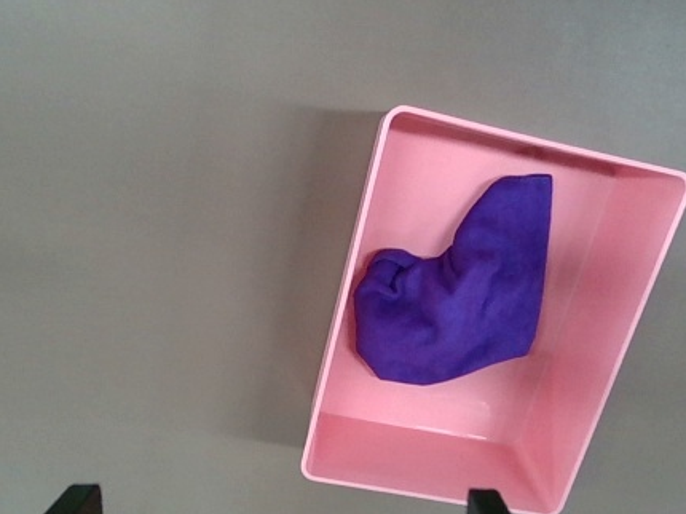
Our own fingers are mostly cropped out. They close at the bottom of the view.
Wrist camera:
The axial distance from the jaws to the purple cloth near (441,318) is 401 mm.
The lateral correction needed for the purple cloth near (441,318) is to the right.
